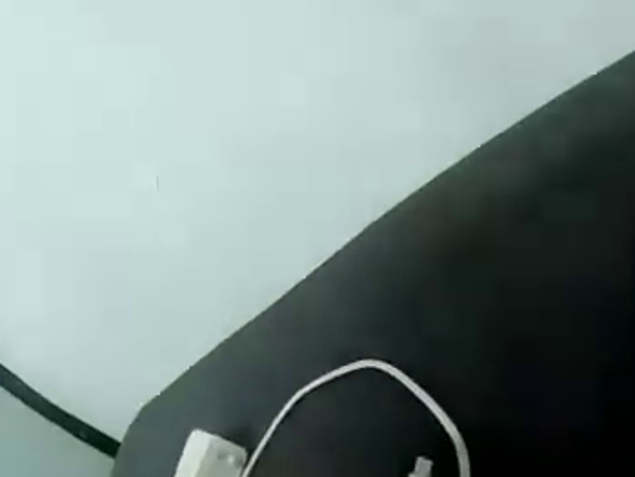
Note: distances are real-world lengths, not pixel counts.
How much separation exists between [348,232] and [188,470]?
22.7cm

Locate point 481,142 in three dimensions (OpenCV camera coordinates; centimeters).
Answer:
(11.4, -7.3, 25.4)

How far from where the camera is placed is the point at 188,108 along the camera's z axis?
11.10 inches

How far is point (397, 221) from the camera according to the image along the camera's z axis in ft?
0.909

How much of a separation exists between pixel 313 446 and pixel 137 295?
33.6cm

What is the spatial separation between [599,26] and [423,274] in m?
0.214

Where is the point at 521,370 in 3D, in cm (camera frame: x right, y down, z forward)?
(7.1, 4.5, 11.5)

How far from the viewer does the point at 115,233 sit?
14.82 inches

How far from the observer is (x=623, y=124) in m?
0.147

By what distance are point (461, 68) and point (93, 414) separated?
3.120ft

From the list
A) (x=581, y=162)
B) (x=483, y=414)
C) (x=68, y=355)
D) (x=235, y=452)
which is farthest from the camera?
(x=68, y=355)

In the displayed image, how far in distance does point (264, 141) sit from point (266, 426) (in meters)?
0.206

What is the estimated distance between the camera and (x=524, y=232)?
16.1 centimetres

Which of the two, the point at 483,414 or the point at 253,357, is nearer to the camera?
the point at 483,414

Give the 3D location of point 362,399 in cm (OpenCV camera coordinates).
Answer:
(2.1, 7.8, 17.5)

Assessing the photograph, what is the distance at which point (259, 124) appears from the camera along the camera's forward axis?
28.3 cm

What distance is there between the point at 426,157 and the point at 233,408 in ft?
0.830

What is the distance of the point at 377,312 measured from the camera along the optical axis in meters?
0.217

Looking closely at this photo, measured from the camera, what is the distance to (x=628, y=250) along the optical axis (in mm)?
107

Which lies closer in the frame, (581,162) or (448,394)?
(448,394)

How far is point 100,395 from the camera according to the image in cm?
65.4

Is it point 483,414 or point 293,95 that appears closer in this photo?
point 483,414

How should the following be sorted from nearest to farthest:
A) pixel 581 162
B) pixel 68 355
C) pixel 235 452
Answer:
pixel 581 162
pixel 235 452
pixel 68 355
